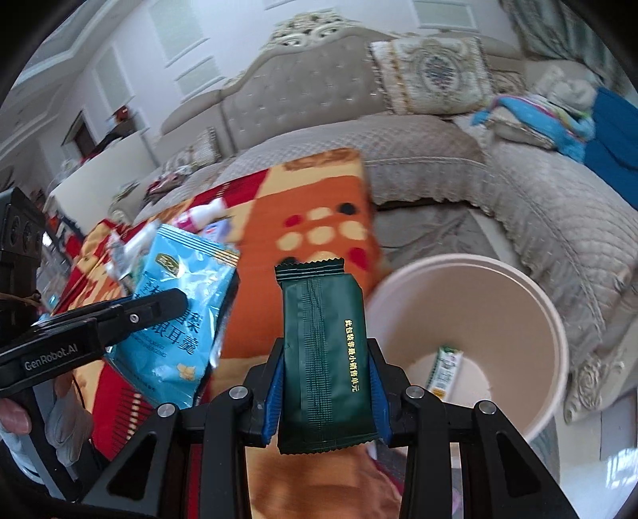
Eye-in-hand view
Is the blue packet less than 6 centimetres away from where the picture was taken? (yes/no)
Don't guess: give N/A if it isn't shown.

no

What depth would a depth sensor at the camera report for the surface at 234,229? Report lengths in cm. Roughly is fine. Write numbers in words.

thirty-nine centimetres

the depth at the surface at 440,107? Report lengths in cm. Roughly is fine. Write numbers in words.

ninety-eight centimetres

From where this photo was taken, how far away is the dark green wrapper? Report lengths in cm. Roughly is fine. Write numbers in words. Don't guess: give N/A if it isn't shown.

ten centimetres

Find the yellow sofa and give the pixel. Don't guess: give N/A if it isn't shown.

N/A

